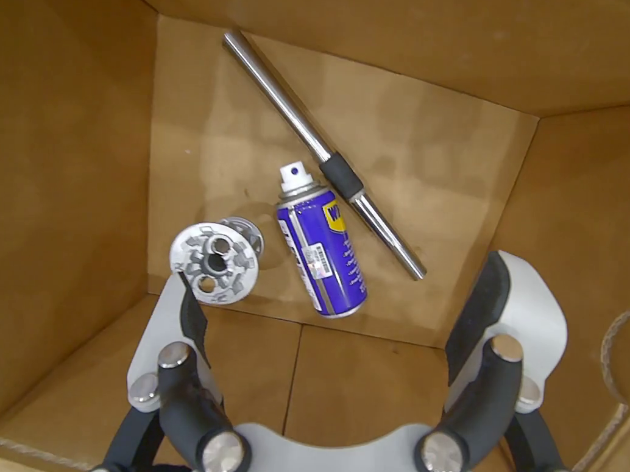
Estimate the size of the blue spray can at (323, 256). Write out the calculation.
True span ≈ 12.2 cm
Edges: (290, 163), (345, 316)
Span in pixels = √((345 − 290)² + (316 − 163)²) = 163 px
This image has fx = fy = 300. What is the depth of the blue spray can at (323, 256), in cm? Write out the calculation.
Depth = focal length × true span ÷ span in pixels = 300 × 12.2 ÷ 163 = 22.5 cm
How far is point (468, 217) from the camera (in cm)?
25.0
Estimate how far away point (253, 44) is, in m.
0.20
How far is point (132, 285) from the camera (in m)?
0.23
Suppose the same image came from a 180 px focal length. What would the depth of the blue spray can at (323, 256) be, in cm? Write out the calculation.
Depth = focal length × true span ÷ span in pixels = 180 × 12.2 ÷ 163 = 13.5 cm
